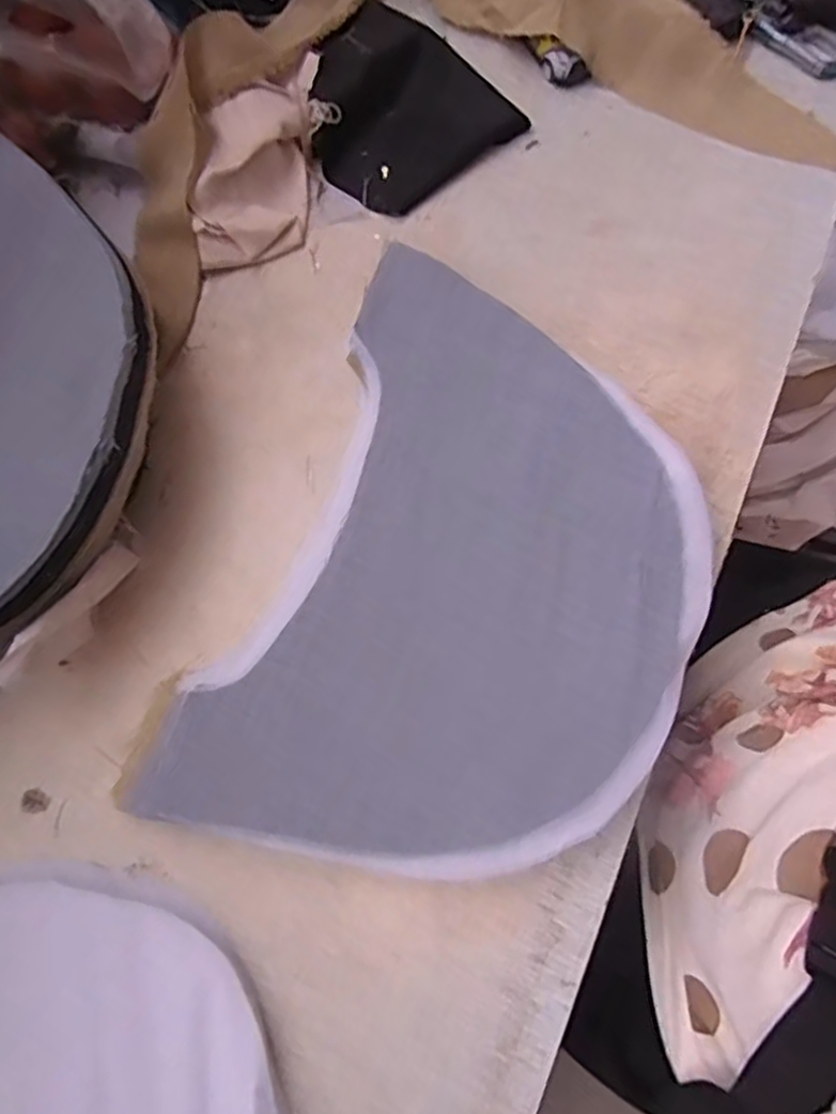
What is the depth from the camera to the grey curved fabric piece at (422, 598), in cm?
35.3
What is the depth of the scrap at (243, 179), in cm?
41.4
